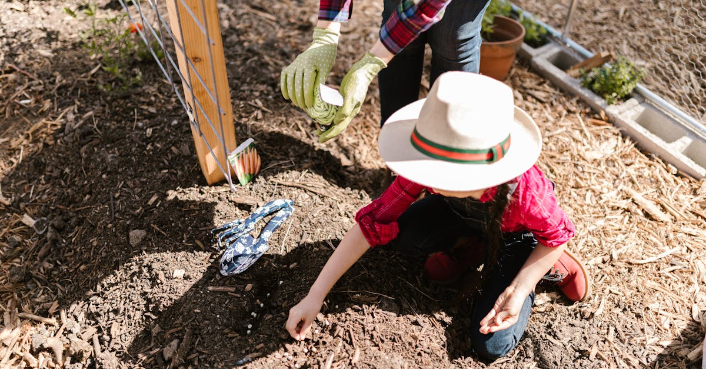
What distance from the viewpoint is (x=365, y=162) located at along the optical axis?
8.48 feet

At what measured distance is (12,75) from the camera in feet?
9.12

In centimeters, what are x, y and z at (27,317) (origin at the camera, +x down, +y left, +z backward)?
(49, 121, -192)

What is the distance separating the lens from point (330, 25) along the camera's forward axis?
1.86 meters

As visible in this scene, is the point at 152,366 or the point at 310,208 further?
the point at 310,208

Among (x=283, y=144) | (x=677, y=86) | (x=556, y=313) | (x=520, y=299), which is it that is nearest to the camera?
(x=520, y=299)

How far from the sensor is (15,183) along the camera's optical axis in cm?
239

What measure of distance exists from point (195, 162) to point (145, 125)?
381mm

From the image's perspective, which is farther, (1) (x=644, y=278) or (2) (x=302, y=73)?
(1) (x=644, y=278)

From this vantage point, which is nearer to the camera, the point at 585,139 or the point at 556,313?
the point at 556,313

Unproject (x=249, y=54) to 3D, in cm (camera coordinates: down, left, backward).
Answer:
(-75, 60, -301)

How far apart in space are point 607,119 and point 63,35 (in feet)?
10.3

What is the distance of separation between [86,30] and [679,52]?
3.70 meters

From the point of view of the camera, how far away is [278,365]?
1720mm

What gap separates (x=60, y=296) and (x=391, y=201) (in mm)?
1308

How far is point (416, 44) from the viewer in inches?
80.4

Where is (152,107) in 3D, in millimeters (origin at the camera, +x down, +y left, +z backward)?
(-384, 999, -2590)

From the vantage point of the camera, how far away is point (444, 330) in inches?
74.7

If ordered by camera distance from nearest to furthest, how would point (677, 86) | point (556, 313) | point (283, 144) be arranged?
1. point (556, 313)
2. point (283, 144)
3. point (677, 86)

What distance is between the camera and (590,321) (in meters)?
1.98

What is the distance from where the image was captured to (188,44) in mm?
1809

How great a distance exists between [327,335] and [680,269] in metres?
1.52

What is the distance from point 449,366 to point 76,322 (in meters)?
1.33
